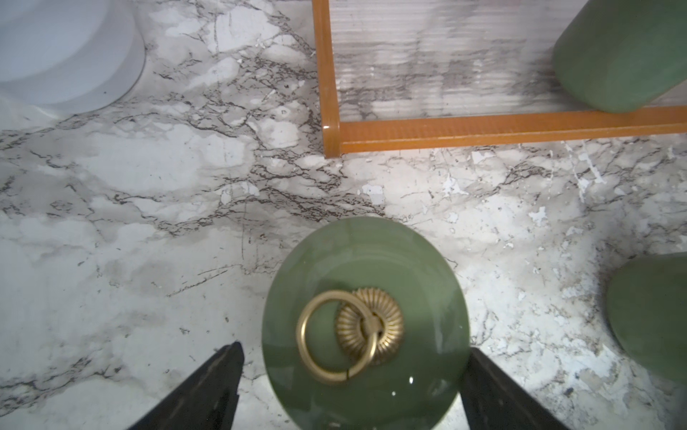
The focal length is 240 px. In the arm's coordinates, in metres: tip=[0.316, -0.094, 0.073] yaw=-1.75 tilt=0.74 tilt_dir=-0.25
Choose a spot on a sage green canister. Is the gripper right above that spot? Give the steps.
Sage green canister: at (621, 47)
Spot straight below the gripper: (347, 355)
Gap right in the image ~ 0.169 m
Gap up in the image ~ 0.158 m
Image right, in the arm's axes = (cos(yaw), sin(yaw)) = (cos(-1.75), sin(-1.75)) = (-0.178, -0.984)
Image up, in the arm's axes = (-sin(yaw), cos(yaw)) = (0.984, -0.178)
Move = gap right * image right + gap up * image up = 0.169 * (-0.178, -0.984) + 0.158 * (0.984, -0.178) = (0.125, -0.194) m
Target = tip + move = (0.316, -0.094) + (0.125, -0.194) = (0.441, -0.288) m
Distance to move = sqrt(0.125**2 + (-0.194)**2) = 0.231 m
Lined up (within 0.02 m)? 0.231 >= 0.02, so no
